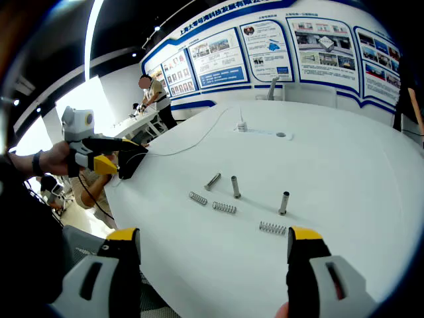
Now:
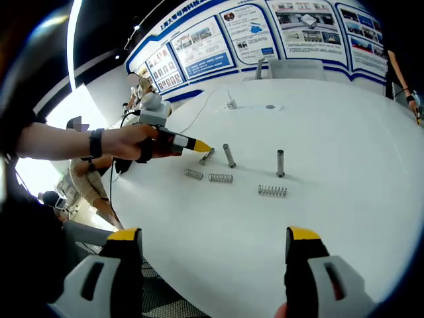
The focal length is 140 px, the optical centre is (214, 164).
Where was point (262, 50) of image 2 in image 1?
[277, 68]
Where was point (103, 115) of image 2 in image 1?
[113, 110]
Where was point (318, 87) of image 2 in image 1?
[329, 116]
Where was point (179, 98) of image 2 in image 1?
[189, 105]
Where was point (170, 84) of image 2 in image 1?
[182, 90]
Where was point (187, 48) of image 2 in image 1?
[203, 57]
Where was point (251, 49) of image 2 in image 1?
[266, 66]
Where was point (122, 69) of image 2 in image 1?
[137, 67]
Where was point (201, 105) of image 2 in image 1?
[212, 122]
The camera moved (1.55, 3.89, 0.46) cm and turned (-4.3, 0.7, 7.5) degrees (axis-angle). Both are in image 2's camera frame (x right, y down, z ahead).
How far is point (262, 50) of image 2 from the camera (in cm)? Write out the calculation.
Match in image 1: (277, 68)
Lens distortion: too large to triangulate
Depth by eye ~ 143.2 cm
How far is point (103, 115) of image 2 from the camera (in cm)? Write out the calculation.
Match in image 1: (113, 110)
Lens distortion: too large to triangulate
Depth by eye ~ 315.0 cm
